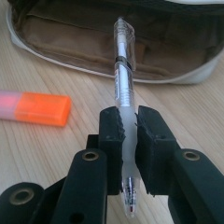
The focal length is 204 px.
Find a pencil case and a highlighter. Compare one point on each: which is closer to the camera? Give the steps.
Pencil case: at (66, 32), depth ≈ 20.7 cm
Highlighter: at (3, 106), depth ≈ 16.2 cm
Depths: 16.2 < 20.7
Closer to the camera: highlighter
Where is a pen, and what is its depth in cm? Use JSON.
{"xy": [123, 79], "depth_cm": 10.9}
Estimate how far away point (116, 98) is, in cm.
10.2
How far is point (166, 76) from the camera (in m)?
0.165
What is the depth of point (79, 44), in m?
0.197
